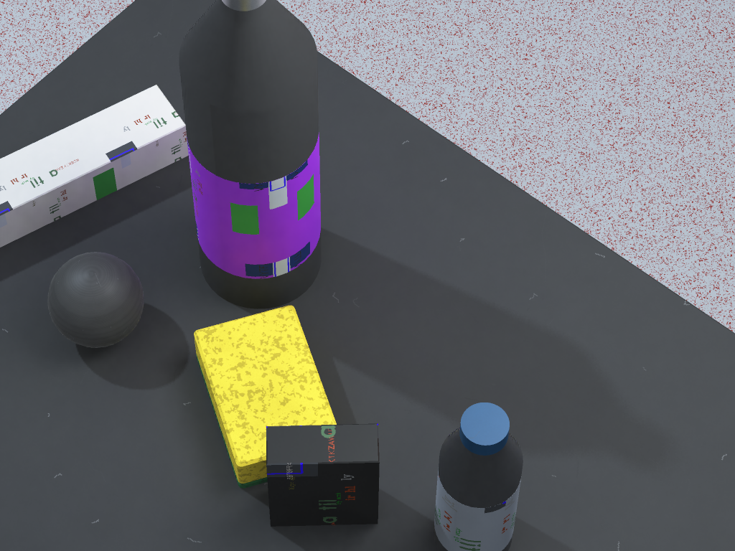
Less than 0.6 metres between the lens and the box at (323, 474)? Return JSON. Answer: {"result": false}
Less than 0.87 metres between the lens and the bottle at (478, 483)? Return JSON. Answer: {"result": false}
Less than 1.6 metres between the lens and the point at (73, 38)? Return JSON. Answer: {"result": false}
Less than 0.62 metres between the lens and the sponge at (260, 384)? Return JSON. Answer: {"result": false}
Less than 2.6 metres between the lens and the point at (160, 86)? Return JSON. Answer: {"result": true}
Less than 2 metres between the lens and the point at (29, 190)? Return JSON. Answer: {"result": true}
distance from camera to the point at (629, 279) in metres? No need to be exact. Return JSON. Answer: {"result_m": 1.6}
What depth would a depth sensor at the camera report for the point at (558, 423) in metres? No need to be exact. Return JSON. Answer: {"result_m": 1.5}
